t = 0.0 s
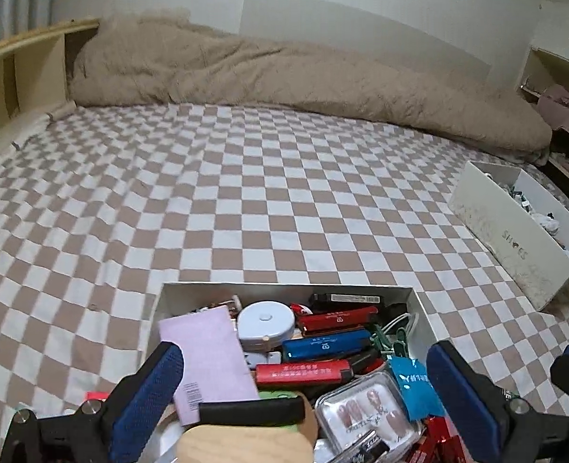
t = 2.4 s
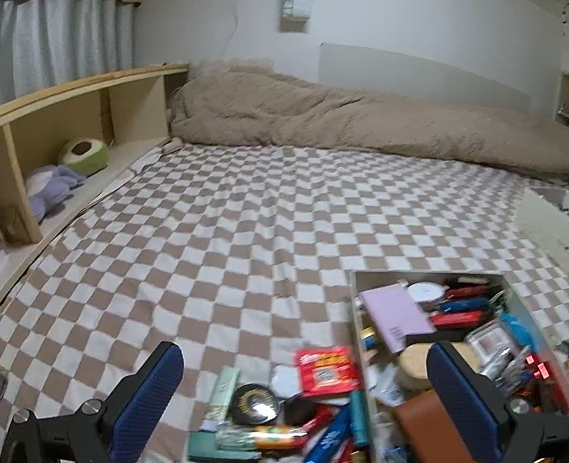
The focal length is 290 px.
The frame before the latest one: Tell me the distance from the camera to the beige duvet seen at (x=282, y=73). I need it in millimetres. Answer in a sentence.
The beige duvet seen at (x=282, y=73) has a depth from the camera of 843 mm.
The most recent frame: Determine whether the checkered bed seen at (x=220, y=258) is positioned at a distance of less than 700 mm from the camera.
Yep
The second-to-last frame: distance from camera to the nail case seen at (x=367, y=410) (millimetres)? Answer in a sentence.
The nail case seen at (x=367, y=410) appears at a camera distance of 200 mm.
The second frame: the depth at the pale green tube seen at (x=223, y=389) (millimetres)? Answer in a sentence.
Along the camera's viewing axis, the pale green tube seen at (x=223, y=389) is 267 mm out.
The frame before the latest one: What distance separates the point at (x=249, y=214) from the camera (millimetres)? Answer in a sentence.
From the lens, the point at (x=249, y=214) is about 444 mm away.
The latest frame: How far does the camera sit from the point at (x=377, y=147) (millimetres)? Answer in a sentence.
The point at (x=377, y=147) sits 997 mm from the camera.
